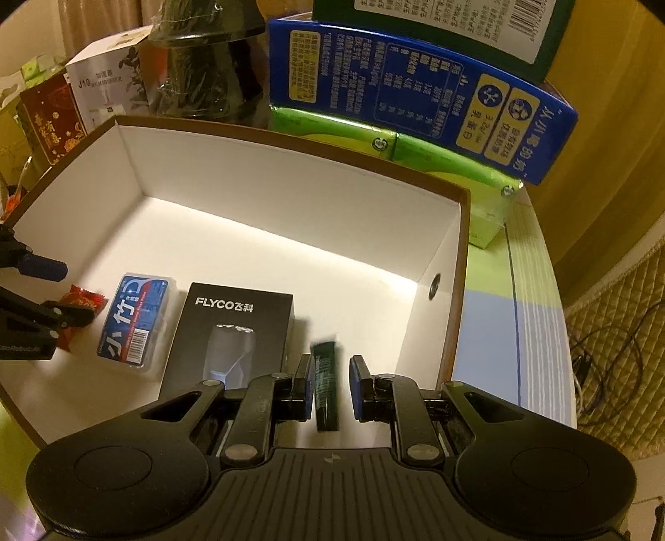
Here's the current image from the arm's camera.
- If you stretched a string from the point at (112, 289) straight to the point at (238, 326), how long would it be?
- About 6.4 inches.
- is the point at (238, 326) further away than 5 inches from cam
True or false?
- True.
- What distance is the point at (464, 347) from the camera at?
- About 10.1 inches.
- closer to camera: the point at (112, 289) or the point at (529, 69)?
- The point at (529, 69).
- Which one is closer up, the point at (417, 439) or the point at (424, 228)?
- The point at (417, 439).
- How far apart are the point at (417, 439) and the point at (424, 228) in real space, point to point?
- About 7.4 inches.
- what is distance between the point at (464, 347) and the point at (529, 69)
- About 9.8 inches.
